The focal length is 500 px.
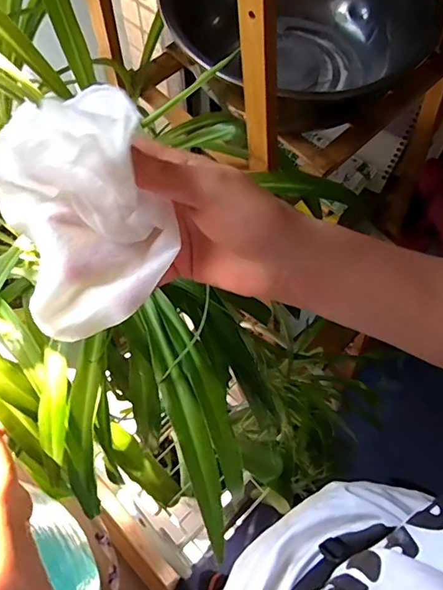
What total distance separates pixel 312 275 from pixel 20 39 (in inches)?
11.11

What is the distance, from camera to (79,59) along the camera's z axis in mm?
393

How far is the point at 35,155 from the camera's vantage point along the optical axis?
0.229 m

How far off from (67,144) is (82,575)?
1.959ft

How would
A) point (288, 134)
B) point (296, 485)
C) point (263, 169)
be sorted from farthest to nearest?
1. point (296, 485)
2. point (288, 134)
3. point (263, 169)

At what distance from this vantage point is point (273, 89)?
0.322m

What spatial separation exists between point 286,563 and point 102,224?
0.289 metres

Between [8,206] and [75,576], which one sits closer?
[8,206]

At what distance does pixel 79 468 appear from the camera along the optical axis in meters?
0.397

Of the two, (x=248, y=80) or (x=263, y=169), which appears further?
(x=263, y=169)

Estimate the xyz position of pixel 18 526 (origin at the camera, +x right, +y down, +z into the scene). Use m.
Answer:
(-0.125, 0.143, 0.313)

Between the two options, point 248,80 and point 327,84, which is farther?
point 327,84

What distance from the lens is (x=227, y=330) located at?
41.4cm

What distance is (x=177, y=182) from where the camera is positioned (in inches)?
9.93

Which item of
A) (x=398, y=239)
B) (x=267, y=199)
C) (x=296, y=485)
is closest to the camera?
(x=267, y=199)

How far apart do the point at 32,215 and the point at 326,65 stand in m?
0.375

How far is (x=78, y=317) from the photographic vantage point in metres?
0.281

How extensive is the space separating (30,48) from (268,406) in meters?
0.343

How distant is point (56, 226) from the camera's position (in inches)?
10.85

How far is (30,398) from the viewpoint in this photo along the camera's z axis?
1.258ft

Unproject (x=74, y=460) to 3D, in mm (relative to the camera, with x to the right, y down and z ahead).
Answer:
(-115, 130, 395)

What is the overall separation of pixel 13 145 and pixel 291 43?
0.396 metres

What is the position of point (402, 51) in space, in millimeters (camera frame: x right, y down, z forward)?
(171, -229, 459)
